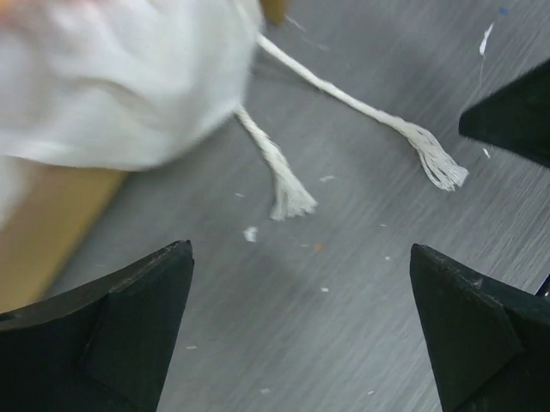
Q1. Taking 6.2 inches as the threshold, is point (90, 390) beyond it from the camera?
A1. No.

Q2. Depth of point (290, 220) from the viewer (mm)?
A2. 254 millimeters.

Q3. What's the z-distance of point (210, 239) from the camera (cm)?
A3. 25.0 centimeters.

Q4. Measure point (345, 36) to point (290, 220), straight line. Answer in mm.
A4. 140 millimeters.

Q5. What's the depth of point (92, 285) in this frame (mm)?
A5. 105 millimeters.

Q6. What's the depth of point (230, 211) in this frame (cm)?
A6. 25.3 centimeters.

